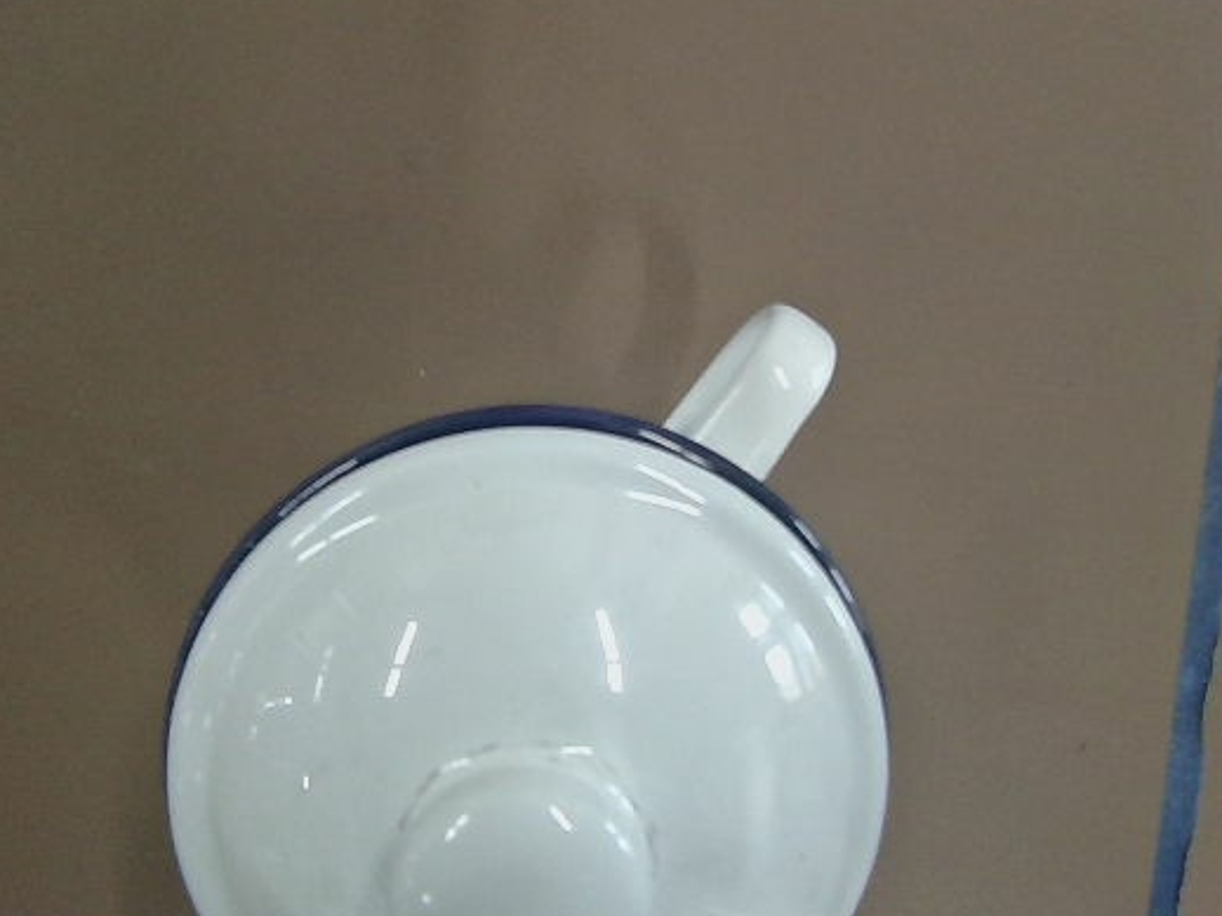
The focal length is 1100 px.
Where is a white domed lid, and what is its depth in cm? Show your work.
Position in the image: (540, 731)
Endpoints: (165, 762), (874, 665)
Size in the image = sqrt((874 - 165)^2 + (762 - 665)^2) = 716 px
Physical size: about 10.2 cm
Depth = focal length * physical size / size in the image = 1100 * 10.2 / 716 = 15.7 cm
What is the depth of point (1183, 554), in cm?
26.8
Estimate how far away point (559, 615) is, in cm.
15.2
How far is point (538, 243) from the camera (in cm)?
24.9
